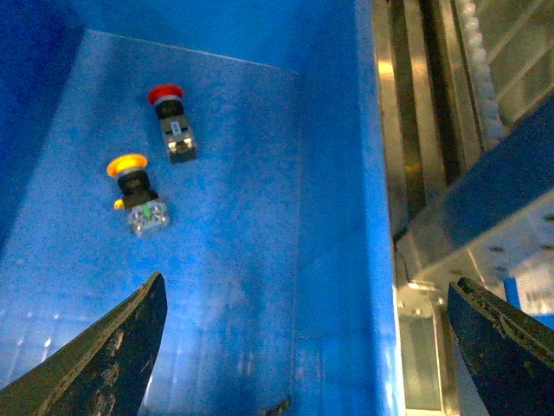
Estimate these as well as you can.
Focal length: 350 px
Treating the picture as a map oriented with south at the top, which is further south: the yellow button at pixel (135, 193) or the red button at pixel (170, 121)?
The red button
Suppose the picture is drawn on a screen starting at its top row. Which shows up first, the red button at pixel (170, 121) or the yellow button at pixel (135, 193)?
The red button
